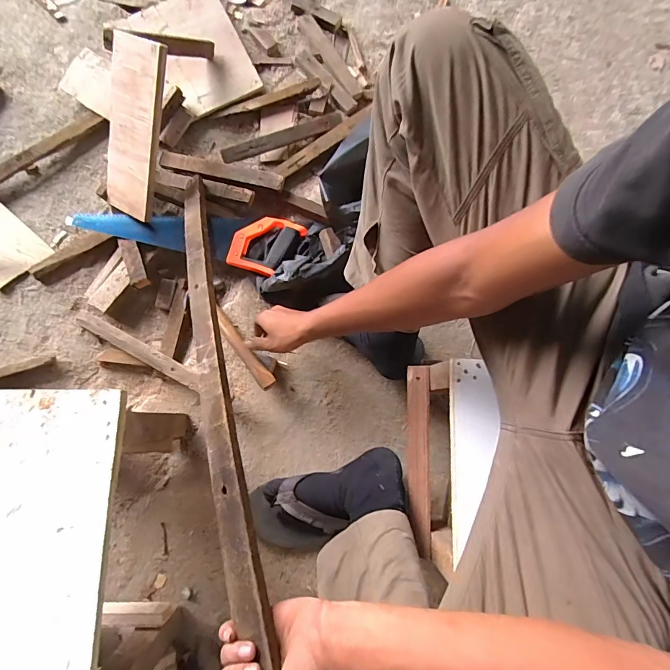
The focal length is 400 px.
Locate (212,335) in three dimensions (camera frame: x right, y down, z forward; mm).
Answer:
(-166, -1, 525)

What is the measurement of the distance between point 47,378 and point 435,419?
0.724m

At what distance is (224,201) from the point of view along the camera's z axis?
0.771 metres

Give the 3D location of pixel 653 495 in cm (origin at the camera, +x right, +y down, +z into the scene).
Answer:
(20.8, 10.5, 28.8)

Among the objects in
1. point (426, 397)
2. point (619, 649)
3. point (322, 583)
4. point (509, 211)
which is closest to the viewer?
point (619, 649)

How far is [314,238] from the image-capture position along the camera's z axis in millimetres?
781

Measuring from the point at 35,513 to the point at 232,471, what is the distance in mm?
238

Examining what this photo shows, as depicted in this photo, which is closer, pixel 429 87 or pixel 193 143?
pixel 429 87

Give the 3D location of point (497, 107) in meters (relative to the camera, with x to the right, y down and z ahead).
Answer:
(0.154, -0.220, 0.398)

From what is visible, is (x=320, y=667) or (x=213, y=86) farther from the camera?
(x=213, y=86)

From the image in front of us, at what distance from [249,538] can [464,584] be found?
213 millimetres

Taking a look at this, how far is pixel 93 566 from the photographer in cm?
43.1

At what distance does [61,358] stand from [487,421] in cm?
74.0

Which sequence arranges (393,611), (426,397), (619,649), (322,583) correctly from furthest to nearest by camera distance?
(426,397), (322,583), (393,611), (619,649)

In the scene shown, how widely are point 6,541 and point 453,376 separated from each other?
575 millimetres

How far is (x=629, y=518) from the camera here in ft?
1.189

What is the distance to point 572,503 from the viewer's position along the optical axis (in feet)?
1.349

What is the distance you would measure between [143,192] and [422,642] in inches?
29.86

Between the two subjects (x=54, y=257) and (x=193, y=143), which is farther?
(x=193, y=143)

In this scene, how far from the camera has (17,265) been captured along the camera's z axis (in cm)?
74.3

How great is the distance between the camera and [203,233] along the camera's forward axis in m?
0.645

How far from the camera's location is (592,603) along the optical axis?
37.8cm

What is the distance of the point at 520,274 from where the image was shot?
34.1 centimetres
